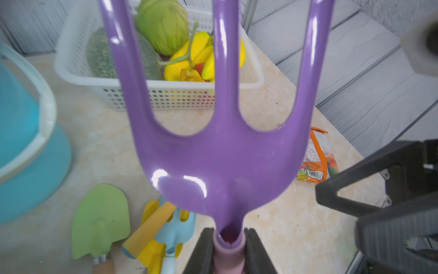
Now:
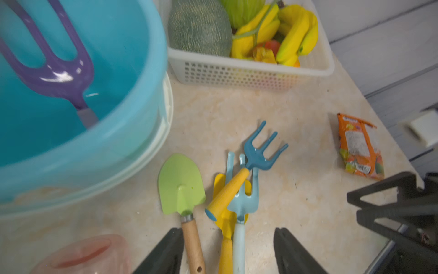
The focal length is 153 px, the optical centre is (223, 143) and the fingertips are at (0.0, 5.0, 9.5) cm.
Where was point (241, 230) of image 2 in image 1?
[170, 266]
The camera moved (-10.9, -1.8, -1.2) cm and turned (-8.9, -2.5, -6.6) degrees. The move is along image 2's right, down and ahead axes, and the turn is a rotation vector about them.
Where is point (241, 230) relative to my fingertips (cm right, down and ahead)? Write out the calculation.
In image 1: (170, 266)
Lens distortion: small
With the camera's turn undone = (170, 266) rotated by (8.9, 2.5, 6.6) degrees = (171, 224)
Parallax in x = 171 - 241 = -70 px
Pixels from centre = 171 - 223 = -52 px
Depth = (focal length * move right - pixels from centre * move ahead) / parallax = (153 * (-10.9) - (-52) * (-1.2)) / (-70) = (-1667.7 - 62.4) / (-70) = -1730.1 / (-70) = 24.7 cm
Right of the camera ~ 2.9 cm
Down from the camera ~ 13.1 cm
Offset = (right, down, depth) - fingertips = (2.9, 13.1, 24.7) - (0.0, 5.0, 9.5) = (2.9, 8.1, 15.2) cm
Is that point where the fingertips would close? no
